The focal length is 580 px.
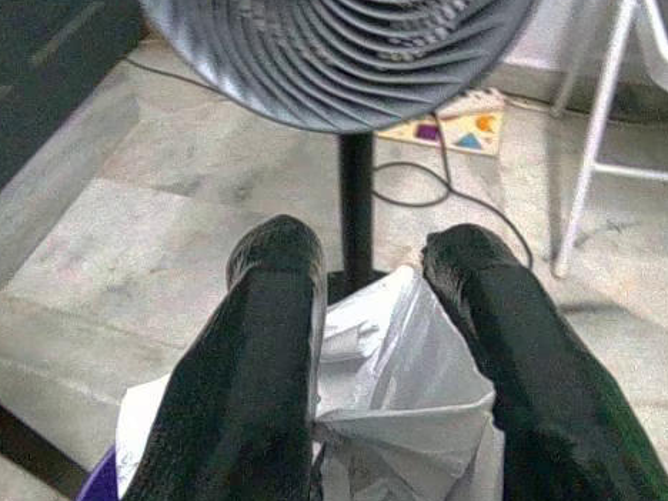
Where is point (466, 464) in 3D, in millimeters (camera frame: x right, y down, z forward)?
(15, 24, 67)

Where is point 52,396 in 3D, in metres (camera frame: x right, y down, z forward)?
(-0.417, 0.214, 0.860)

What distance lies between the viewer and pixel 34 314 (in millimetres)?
942

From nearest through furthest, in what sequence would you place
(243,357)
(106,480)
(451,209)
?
(243,357), (106,480), (451,209)

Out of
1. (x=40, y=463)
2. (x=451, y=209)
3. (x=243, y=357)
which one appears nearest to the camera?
(x=243, y=357)

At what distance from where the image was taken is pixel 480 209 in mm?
1009

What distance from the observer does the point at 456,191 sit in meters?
1.037

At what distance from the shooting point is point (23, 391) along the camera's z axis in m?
0.867

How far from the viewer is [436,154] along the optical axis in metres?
1.092

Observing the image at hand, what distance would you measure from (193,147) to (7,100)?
350mm

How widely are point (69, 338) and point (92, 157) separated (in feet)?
1.331

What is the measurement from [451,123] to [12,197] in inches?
33.98

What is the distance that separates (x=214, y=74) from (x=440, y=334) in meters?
0.347

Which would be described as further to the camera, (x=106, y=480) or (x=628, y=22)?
(x=628, y=22)

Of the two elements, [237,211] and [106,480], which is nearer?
[106,480]

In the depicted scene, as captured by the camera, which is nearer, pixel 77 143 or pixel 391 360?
pixel 391 360

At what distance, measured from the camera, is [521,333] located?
69mm

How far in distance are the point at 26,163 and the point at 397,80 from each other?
3.375 ft

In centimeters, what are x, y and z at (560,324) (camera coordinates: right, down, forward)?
(2.8, 0.9, 7.2)

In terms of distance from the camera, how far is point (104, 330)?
3.010 ft

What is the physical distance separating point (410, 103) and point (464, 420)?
1.021ft

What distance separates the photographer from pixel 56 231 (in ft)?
3.406

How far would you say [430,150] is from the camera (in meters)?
1.100
